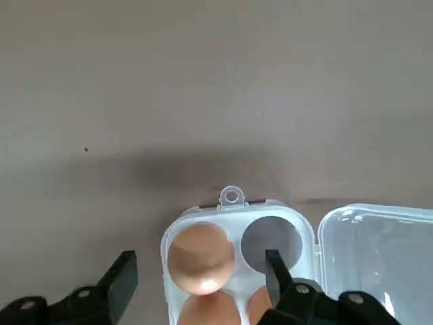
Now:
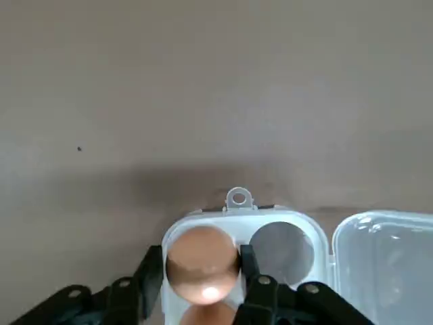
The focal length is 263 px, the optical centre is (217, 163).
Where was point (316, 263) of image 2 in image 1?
[304, 253]
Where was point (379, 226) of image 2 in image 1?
[360, 217]
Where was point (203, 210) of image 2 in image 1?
[199, 207]
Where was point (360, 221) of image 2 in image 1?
[343, 213]
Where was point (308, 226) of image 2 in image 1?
[296, 219]
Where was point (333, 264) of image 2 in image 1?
[319, 253]
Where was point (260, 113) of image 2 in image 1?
[250, 113]
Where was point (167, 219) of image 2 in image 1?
[165, 216]
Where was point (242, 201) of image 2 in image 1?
[235, 199]
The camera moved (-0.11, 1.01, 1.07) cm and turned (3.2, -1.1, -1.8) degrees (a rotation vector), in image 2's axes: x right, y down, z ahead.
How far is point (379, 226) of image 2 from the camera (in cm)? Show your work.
Same point in image 1: (360, 217)
Lens distortion: small
With the camera's turn undone = (360, 217) rotated by (-3.2, 1.1, 1.8) degrees = (367, 238)
Shift in x = 367 − 379 = -12 px
Pixels from centre = 367 − 217 = 150 px
Depth = (focal length × move right − pixels from centre × move ahead) ÷ shift = (263 × (-0.11) − 150 × 1.07) ÷ (-12) = (-28.93 − 160.5) ÷ (-12) = -189.43 ÷ (-12) = 15.8 cm
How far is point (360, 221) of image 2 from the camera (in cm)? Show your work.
Same point in image 1: (343, 213)
Lens distortion: small
With the camera's turn undone = (343, 213) rotated by (-3.2, 1.1, 1.8) degrees = (349, 233)
Shift in y = 233 − 221 = 12 px
Pixels from centre = 233 − 163 = 70 px
Depth = (focal length × move down − pixels from centre × move ahead) ÷ shift = (263 × 1.01 − 70 × 1.07) ÷ 12 = (265.63 − 74.9) ÷ 12 = 190.73 ÷ 12 = 15.9 cm
